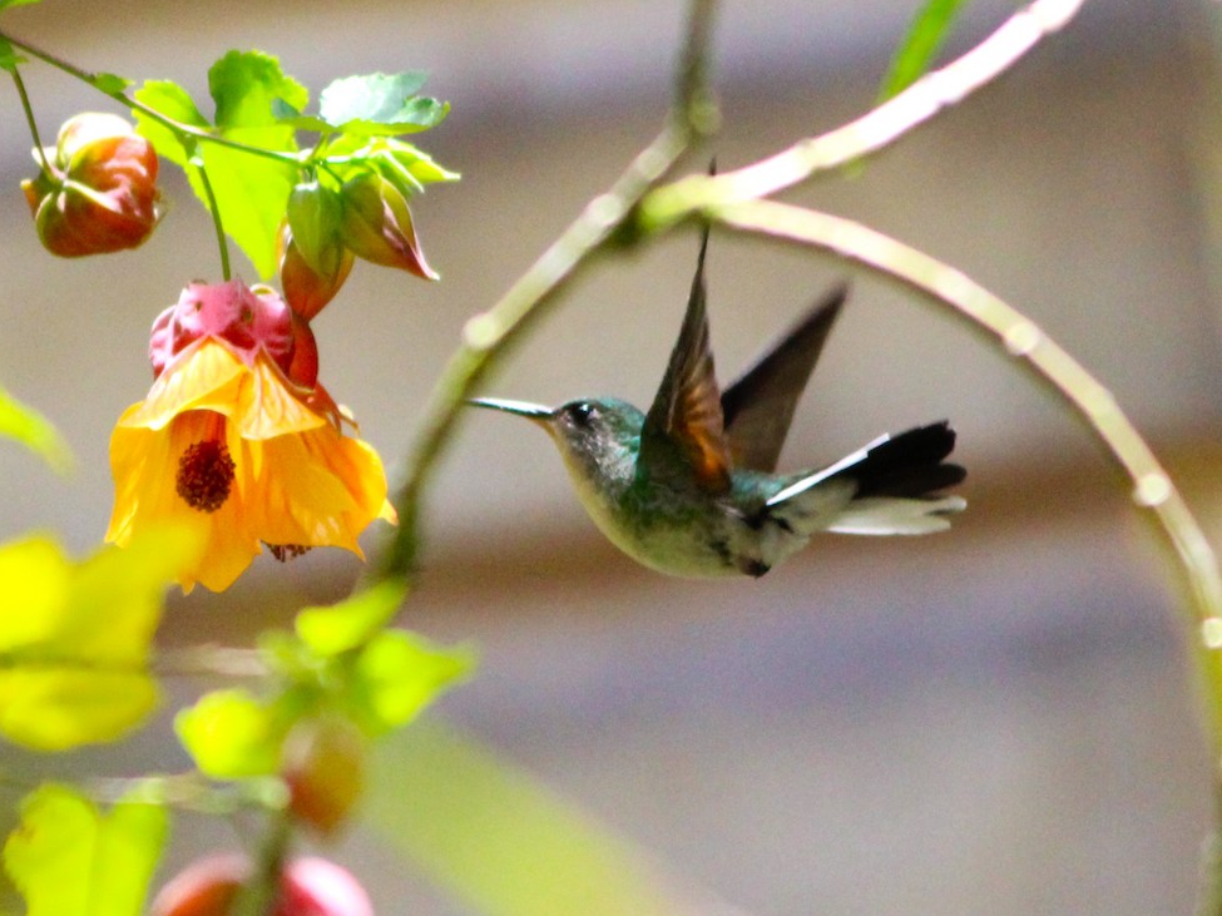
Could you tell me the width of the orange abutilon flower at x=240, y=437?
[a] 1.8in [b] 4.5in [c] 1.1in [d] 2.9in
a
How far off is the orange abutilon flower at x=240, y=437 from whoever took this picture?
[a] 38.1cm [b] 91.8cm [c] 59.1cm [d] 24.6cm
a
